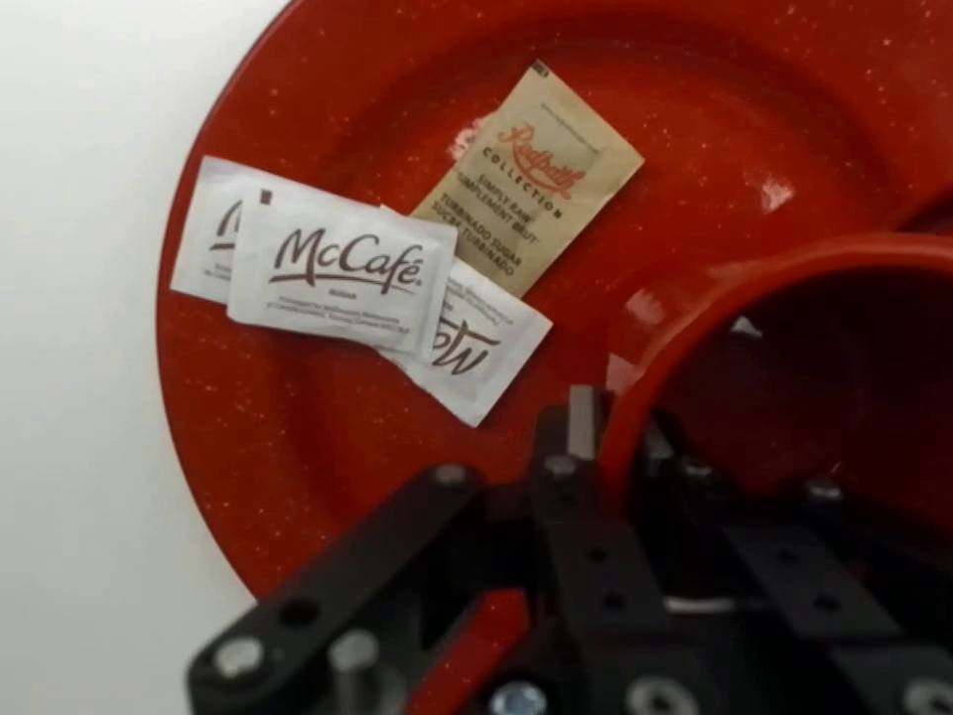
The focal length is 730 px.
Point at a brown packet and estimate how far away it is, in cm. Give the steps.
Pixel: (535, 190)
Opposite edges: (459, 255), (592, 109)
Span in pixels = sqrt((592 - 459)**2 + (255 - 109)**2) = 197 px
Real span ~ 5.7 cm
Depth = focal length * real span / span in pixels = 730 * 5.7 / 197 = 21.1 cm
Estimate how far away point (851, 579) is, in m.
0.094
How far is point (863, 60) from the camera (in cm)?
19.8
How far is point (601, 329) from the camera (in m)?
0.228
